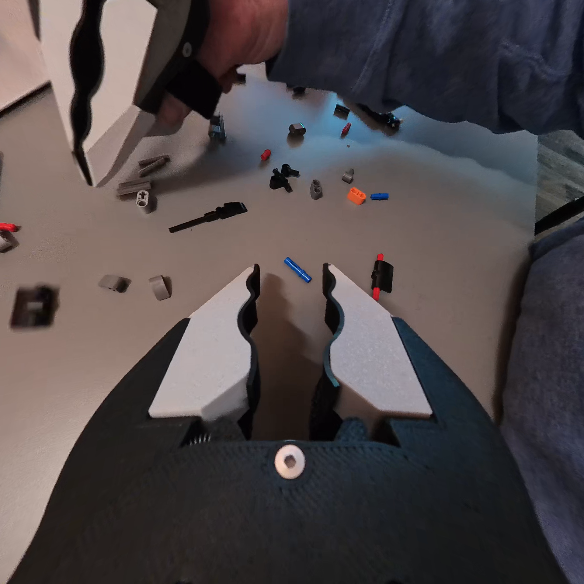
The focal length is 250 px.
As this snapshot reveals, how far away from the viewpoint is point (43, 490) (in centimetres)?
11.5

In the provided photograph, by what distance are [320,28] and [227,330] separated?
204mm

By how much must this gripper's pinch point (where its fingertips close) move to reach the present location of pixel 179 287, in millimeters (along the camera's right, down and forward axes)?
(-75, 12, 11)

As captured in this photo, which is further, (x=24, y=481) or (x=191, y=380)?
(x=24, y=481)

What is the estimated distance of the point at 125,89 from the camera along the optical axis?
0.122m

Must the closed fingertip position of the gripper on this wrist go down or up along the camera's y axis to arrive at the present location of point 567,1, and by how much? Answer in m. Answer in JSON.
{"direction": "up", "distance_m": 0.179}

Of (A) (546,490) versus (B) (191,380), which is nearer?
(B) (191,380)

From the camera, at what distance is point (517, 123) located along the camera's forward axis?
222 millimetres

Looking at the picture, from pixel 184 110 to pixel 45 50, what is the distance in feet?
0.217

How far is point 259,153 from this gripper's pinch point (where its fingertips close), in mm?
134

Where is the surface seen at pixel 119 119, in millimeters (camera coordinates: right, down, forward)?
(-91, -91, 129)

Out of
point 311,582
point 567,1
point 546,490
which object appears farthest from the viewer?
point 567,1

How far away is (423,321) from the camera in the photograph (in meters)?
0.187

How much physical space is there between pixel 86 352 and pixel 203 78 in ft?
0.557

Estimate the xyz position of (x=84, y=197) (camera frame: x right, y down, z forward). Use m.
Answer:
(-0.148, -0.067, 0.175)

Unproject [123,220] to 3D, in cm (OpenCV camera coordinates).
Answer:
(-12.0, -5.1, 17.3)

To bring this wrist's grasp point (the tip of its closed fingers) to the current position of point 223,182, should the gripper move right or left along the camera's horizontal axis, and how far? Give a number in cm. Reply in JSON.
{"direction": "left", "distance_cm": 5.7}

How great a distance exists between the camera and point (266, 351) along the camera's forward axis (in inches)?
6.21

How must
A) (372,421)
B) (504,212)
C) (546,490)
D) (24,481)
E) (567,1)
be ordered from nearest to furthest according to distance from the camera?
(372,421), (24,481), (546,490), (567,1), (504,212)

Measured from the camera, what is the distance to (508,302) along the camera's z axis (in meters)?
0.209

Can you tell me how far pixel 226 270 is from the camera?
0.174 meters

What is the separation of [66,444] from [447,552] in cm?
16.4

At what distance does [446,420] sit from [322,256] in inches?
5.77

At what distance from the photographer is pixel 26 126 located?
0.188 m

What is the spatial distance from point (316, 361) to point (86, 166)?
0.189 m

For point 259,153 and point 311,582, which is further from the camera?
point 259,153

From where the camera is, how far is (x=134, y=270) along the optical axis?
0.162 m
